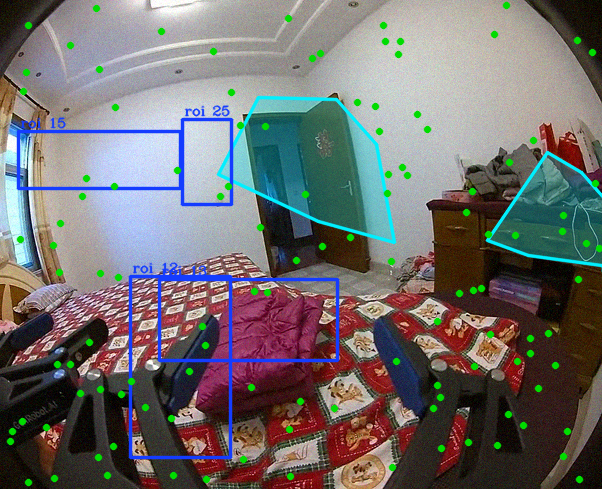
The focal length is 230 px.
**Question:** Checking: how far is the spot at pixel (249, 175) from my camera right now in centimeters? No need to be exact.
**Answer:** around 256cm

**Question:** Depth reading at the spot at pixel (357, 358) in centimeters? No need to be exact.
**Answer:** around 38cm

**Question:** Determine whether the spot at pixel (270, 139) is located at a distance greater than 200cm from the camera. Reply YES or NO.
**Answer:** YES

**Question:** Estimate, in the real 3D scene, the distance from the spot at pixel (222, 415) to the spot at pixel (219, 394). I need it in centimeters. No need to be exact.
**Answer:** around 7cm

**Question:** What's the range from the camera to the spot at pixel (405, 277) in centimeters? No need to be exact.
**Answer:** around 175cm

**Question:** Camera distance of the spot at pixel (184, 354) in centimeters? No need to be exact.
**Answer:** around 8cm

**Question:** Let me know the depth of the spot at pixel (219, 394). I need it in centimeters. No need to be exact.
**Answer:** around 29cm

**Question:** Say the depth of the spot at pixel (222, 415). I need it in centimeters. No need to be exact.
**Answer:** around 31cm

